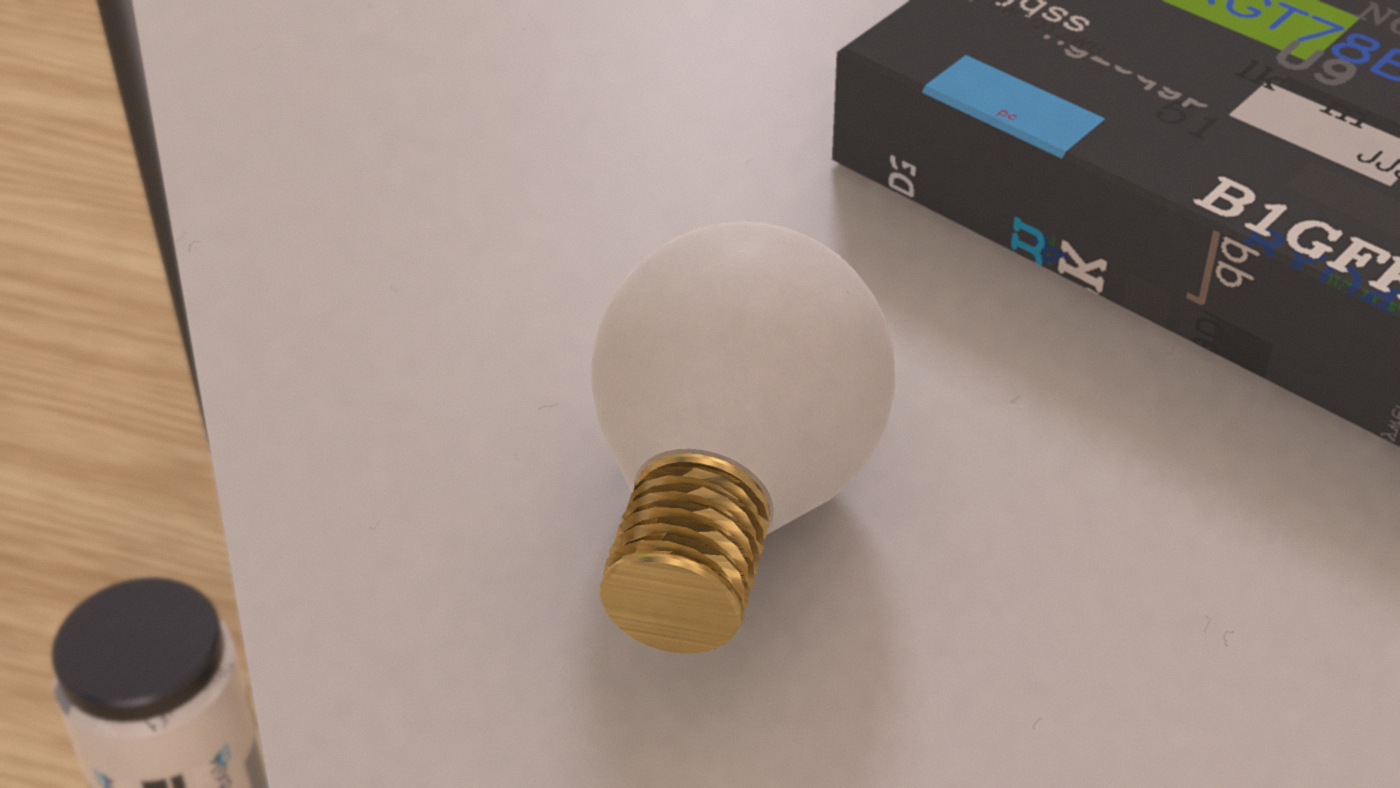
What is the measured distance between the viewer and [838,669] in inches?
9.71

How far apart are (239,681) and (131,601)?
0.196 ft

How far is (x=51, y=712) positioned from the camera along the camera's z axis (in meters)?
1.019

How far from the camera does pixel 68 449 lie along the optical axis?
1.151m

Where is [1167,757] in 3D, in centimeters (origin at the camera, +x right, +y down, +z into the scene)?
(5.4, 4.2, 23.7)

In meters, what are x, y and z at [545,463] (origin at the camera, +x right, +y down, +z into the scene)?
(-0.021, 0.009, 0.272)

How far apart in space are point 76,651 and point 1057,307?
27.15 inches

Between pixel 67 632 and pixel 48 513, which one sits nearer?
pixel 67 632

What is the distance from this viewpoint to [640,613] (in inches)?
9.08

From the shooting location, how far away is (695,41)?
0.342 metres

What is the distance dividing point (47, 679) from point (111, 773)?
151 mm

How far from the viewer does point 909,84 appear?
11.68 inches

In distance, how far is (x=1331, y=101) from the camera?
0.292m

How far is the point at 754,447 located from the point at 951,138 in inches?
3.18

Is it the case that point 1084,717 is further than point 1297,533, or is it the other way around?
point 1297,533

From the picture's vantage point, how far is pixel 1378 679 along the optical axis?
0.803 ft

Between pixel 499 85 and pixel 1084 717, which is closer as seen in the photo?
pixel 1084 717
